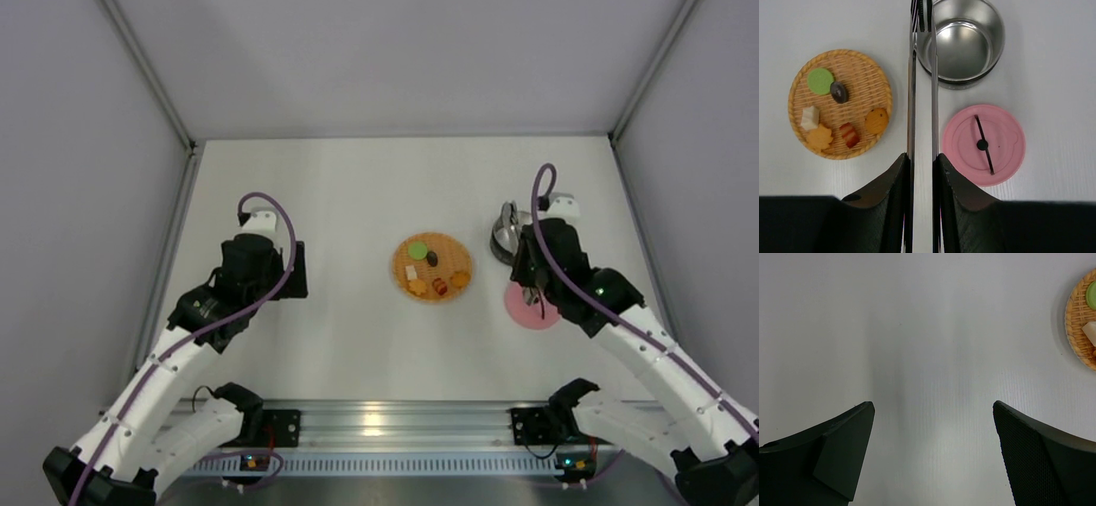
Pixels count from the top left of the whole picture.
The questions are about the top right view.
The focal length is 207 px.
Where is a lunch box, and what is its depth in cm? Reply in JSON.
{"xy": [961, 45], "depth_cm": 32.8}
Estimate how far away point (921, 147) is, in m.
0.33
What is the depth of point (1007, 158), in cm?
30.2
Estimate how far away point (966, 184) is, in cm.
9.0
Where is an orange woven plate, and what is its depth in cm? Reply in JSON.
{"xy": [843, 53], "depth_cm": 33.1}
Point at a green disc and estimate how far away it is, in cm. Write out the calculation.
Position in the image: (820, 81)
Opposite edges: (814, 92), (825, 68)
Size in pixels = sqrt((825 - 814)**2 + (92 - 68)**2) = 26 px
Actual size ~ 4.3 cm
Depth = focal length * actual size / size in pixels = 207 * 4.3 / 26 = 34.2 cm
